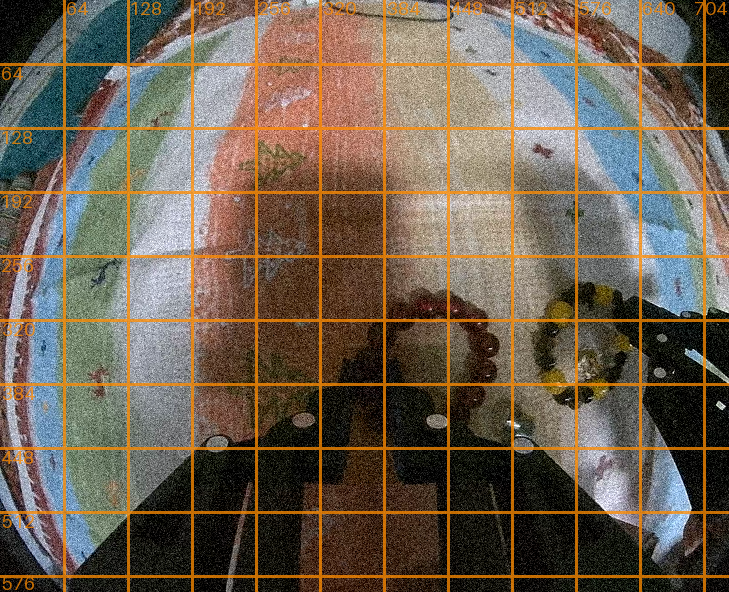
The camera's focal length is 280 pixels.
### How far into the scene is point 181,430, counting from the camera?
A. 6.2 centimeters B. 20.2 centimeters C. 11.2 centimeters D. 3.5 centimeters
C

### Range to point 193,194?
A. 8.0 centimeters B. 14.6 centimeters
B

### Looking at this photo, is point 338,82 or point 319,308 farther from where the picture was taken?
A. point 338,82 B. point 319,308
A

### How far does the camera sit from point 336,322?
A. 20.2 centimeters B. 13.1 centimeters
B

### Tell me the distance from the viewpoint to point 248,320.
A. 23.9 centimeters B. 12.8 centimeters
B

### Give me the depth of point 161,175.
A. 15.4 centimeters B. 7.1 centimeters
A

